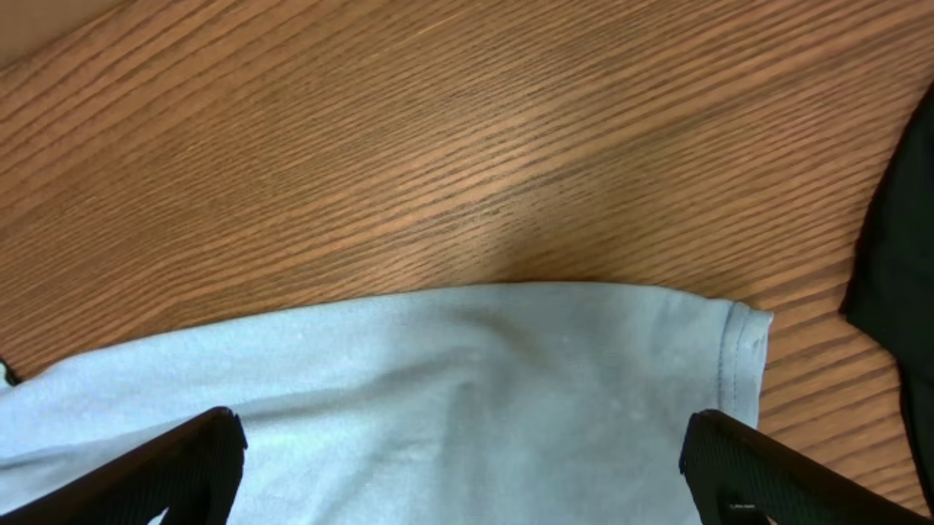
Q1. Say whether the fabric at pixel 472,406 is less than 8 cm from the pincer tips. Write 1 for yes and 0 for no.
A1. 0

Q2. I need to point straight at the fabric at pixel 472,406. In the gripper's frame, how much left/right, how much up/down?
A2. 0.4 cm right, 8.6 cm down

